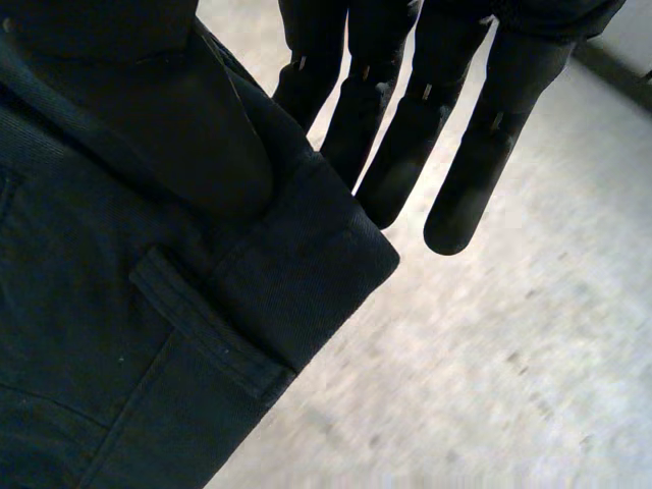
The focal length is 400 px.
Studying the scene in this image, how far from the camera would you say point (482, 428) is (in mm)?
550

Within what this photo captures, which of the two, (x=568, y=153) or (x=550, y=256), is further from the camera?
(x=568, y=153)

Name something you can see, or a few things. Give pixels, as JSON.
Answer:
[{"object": "garment", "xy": [123, 357]}]

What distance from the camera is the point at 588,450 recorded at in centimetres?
57.2

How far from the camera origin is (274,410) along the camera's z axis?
1.621 ft

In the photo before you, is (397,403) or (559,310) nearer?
(397,403)

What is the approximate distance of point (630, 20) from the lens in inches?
40.62

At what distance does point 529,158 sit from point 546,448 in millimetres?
586

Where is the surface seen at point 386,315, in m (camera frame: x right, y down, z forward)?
(0.096, 0.110, 0.599)

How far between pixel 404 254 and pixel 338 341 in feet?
0.64

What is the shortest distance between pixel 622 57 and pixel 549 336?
0.90 meters

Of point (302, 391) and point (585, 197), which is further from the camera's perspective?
point (585, 197)

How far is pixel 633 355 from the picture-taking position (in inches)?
26.64

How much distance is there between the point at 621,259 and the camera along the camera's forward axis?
78.3cm

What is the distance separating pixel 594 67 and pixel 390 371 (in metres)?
1.09

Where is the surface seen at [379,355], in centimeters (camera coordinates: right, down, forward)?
(8.0, 16.0, 56.5)

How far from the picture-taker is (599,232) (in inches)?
31.76

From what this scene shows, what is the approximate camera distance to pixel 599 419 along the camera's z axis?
601 mm
